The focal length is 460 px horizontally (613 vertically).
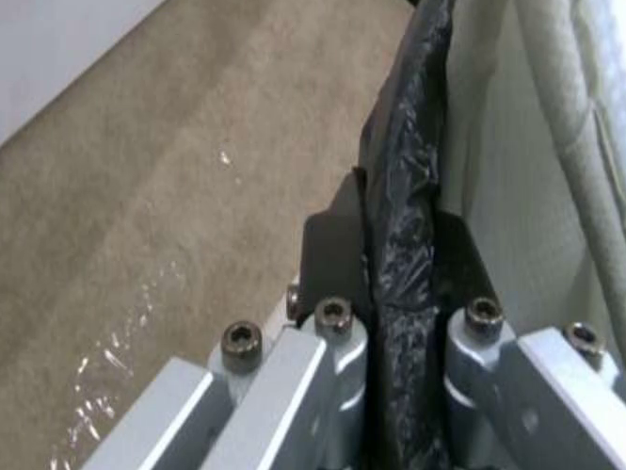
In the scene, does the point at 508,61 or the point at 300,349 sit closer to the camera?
the point at 300,349

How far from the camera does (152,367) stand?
51.2 centimetres

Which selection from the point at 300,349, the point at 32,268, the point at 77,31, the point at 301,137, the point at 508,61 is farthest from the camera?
the point at 301,137

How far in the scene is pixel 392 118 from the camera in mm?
115

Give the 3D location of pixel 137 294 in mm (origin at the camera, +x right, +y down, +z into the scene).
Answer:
(-201, 51, 541)

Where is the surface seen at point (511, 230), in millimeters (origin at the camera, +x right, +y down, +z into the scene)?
(57, -1, 128)

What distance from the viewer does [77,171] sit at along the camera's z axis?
580 millimetres

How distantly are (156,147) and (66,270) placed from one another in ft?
0.61

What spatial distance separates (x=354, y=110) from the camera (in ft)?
2.97

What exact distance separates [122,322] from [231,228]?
17.5 centimetres

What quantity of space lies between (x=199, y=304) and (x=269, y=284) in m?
0.10

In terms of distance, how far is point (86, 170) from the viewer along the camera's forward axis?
1.925 feet

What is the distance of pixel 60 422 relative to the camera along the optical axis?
452 mm

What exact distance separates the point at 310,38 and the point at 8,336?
0.69 meters

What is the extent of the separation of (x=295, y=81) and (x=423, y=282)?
2.621 feet

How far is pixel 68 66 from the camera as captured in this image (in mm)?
599

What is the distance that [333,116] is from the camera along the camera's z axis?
2.840 feet

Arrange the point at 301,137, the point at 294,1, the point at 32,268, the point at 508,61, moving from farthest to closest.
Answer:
the point at 294,1, the point at 301,137, the point at 32,268, the point at 508,61

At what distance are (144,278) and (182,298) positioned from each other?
0.05 m

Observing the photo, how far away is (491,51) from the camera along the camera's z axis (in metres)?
0.11

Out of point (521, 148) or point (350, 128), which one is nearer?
point (521, 148)

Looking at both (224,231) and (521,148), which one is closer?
(521,148)

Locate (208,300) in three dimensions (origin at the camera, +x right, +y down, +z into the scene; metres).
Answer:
(-0.128, 0.060, 0.578)
